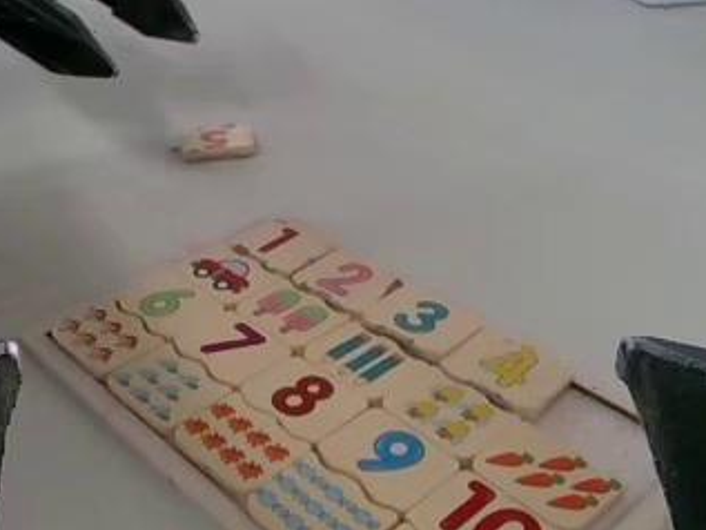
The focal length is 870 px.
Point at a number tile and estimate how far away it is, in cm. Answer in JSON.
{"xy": [520, 375], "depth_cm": 27.9}
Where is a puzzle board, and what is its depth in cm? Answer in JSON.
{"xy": [437, 491], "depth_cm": 24.4}
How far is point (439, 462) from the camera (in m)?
0.252
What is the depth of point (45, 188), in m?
0.419
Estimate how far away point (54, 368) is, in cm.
30.4
